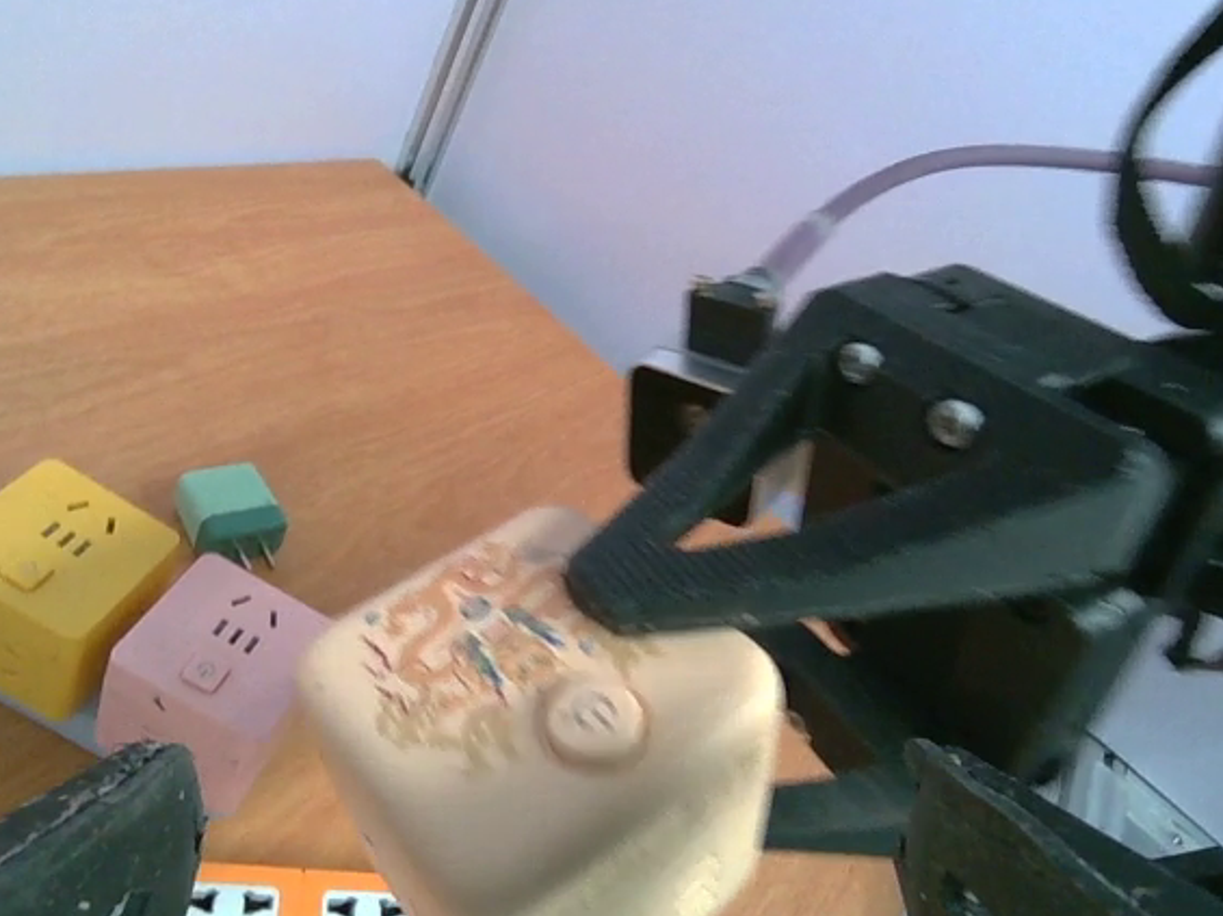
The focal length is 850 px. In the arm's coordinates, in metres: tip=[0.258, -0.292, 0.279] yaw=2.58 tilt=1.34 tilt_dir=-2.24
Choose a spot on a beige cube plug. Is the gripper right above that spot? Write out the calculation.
Beige cube plug: pixel (550, 776)
Going straight down, the gripper lands at: (500, 843)
Offset right in the picture ≈ 0.004 m
Offset up in the picture ≈ 0.008 m
Picture right, in the arm's axes = (cos(yaw), sin(yaw)) = (cos(2.58), sin(2.58)) = (-0.846, 0.533)
Picture up, in the arm's axes = (-sin(yaw), cos(yaw)) = (-0.533, -0.846)
Move = offset right · picture right + offset up · picture up = 0.004 · (-0.846, 0.533) + 0.008 · (-0.533, -0.846) = (-0.008, -0.005) m
Goal = tip + move = (0.258, -0.292) + (-0.008, -0.005) = (0.250, -0.297) m
Length of the move = √((-0.008)² + (-0.005)²) = 0.009 m
Lined up (within 0.02 m)? 0.009 < 0.02, so yes
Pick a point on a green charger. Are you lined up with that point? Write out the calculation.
Green charger: pixel (232, 516)
Going straight down, the gripper lands at: (500, 843)
Offset right in the picture ≈ -0.060 m
Offset up in the picture ≈ 0.252 m
Picture right, in the arm's axes = (cos(yaw), sin(yaw)) = (cos(2.58), sin(2.58)) = (-0.846, 0.533)
Picture up, in the arm's axes = (-sin(yaw), cos(yaw)) = (-0.533, -0.846)
Move = offset right · picture right + offset up · picture up = -0.060 · (-0.846, 0.533) + 0.252 · (-0.533, -0.846) = (-0.084, -0.245) m
Goal = tip + move = (0.258, -0.292) + (-0.084, -0.245) = (0.174, -0.537) m
Length of the move = √((-0.084)² + (-0.245)²) = 0.259 m
Lined up (within 0.02 m)? 0.259 ≥ 0.02, so no
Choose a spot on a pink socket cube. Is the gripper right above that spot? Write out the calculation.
Pink socket cube: pixel (204, 672)
Going straight down, the gripper lands at: (500, 843)
Offset right in the picture ≈ -0.044 m
Offset up in the picture ≈ 0.124 m
Picture right, in the arm's axes = (cos(yaw), sin(yaw)) = (cos(2.58), sin(2.58)) = (-0.846, 0.533)
Picture up, in the arm's axes = (-sin(yaw), cos(yaw)) = (-0.533, -0.846)
Move = offset right · picture right + offset up · picture up = -0.044 · (-0.846, 0.533) + 0.124 · (-0.533, -0.846) = (-0.029, -0.128) m
Goal = tip + move = (0.258, -0.292) + (-0.029, -0.128) = (0.229, -0.420) m
Length of the move = √((-0.029)² + (-0.128)²) = 0.131 m
Lined up (within 0.02 m)? 0.131 ≥ 0.02, so no
